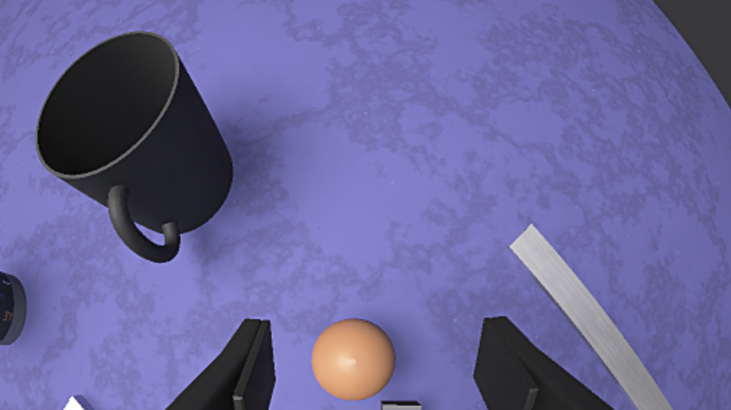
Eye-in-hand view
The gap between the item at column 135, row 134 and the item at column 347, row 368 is 92 millimetres.
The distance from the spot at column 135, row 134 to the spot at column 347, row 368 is 211 millimetres.
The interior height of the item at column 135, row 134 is 100 millimetres.
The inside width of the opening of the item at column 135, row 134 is 85 millimetres.
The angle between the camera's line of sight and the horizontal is 70 deg.
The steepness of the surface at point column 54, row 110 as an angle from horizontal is 90 deg.
